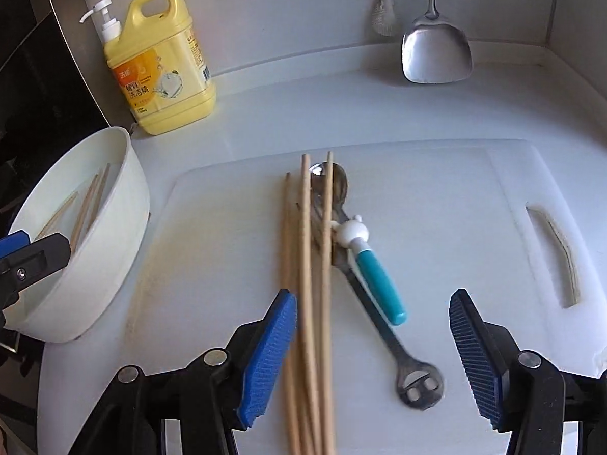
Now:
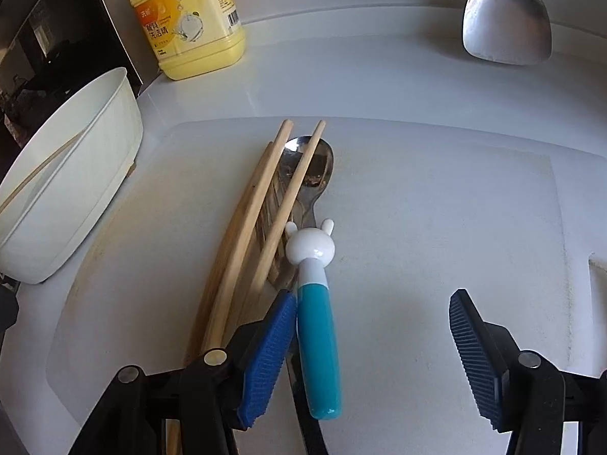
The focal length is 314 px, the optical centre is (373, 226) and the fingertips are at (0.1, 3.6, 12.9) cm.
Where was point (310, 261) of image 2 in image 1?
[357, 239]
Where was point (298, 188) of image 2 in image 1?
[331, 199]
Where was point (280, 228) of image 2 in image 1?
[328, 229]
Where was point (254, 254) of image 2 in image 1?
[314, 254]
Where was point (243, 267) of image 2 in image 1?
[311, 266]
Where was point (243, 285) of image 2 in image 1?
[314, 280]
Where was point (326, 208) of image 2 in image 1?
[350, 209]
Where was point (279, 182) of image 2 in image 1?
[314, 199]
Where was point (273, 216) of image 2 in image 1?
[319, 224]
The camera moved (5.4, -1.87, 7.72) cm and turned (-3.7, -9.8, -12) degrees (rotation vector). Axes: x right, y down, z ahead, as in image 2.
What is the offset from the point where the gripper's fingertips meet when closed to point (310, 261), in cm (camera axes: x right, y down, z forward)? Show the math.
In image 1: (357, 239)
Lens distortion: small
With the camera's turn undone = (357, 239) rotated by (3.7, 9.8, 12) degrees = (410, 221)
Parallax in x = 410 - 310 = 100 px
Pixels from centre = 410 - 373 = 37 px
Depth = (focal length · move right - pixels from centre · move ahead) / parallax = (314 · 5.4 - 37 · 7.72) / 100 = (1695.6 - 285.64) / 100 = 1409.96 / 100 = 14.1 cm
Right of the camera = (x - centre x) · depth / focal length = (310 - 373) · 14.1 / 314 = -2.8 cm
Down from the camera = (y - centre y) · depth / focal length = (261 - 226) · 14.1 / 314 = 1.6 cm
From the fingertips = (right, down, depth) - fingertips = (-2.8, 1.6, 14.1) - (0.1, 3.6, 12.9) = (-2.9, -2.0, 1.2) cm
Between the fingers? no
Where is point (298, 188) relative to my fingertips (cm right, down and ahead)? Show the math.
In image 1: (331, 199)
Lens distortion: small
With the camera's turn undone = (331, 199) rotated by (3.7, 9.8, 12) degrees = (393, 176)
Parallax in x = 393 - 298 = 95 px
Pixels from centre = 393 - 373 = 20 px
Depth = (focal length · move right - pixels from centre · move ahead) / parallax = (314 · 5.4 - 20 · 7.72) / 95 = (1695.6 - 154.4) / 95 = 1541.2 / 95 = 16.2 cm
Right of the camera = (x - centre x) · depth / focal length = (298 - 373) · 16.2 / 314 = -3.9 cm
Down from the camera = (y - centre y) · depth / focal length = (188 - 226) · 16.2 / 314 = -2.0 cm
From the fingertips = (right, down, depth) - fingertips = (-3.9, -2.0, 16.2) - (0.1, 3.6, 12.9) = (-4.0, -5.6, 3.3) cm
Between the fingers? no
